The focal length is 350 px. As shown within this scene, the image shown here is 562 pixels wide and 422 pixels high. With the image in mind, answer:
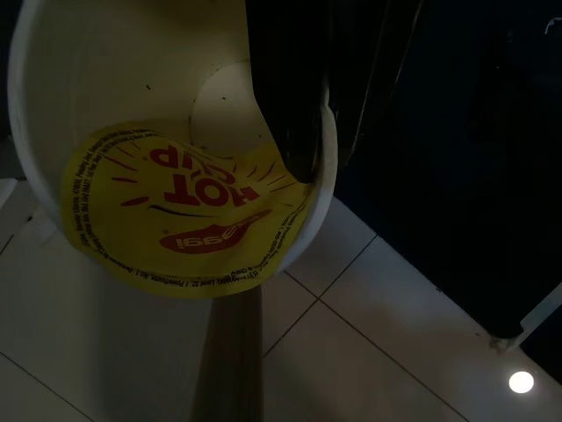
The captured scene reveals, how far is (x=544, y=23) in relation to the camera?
60.9 cm

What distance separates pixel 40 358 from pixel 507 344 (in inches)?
41.56

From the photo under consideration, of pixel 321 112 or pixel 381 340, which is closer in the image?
pixel 321 112

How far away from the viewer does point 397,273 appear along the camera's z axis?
2.344 feet

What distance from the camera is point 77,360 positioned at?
834mm

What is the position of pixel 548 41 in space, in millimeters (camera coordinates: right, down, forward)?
(472, -308, 613)

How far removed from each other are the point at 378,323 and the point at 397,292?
80mm

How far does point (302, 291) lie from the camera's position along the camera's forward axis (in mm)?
741

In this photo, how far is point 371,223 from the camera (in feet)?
2.296

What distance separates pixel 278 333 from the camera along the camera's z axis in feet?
2.509

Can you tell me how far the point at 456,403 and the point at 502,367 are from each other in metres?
0.127

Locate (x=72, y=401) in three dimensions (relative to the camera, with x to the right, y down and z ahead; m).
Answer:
(-0.509, 0.451, 0.849)

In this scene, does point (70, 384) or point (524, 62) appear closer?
point (524, 62)

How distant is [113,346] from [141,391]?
129 mm

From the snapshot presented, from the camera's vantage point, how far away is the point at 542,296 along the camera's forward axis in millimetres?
694

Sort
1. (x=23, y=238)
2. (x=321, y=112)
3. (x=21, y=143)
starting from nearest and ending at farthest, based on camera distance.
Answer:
(x=321, y=112) → (x=21, y=143) → (x=23, y=238)

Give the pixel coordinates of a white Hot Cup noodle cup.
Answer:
[176,185]

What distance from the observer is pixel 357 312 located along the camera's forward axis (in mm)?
739
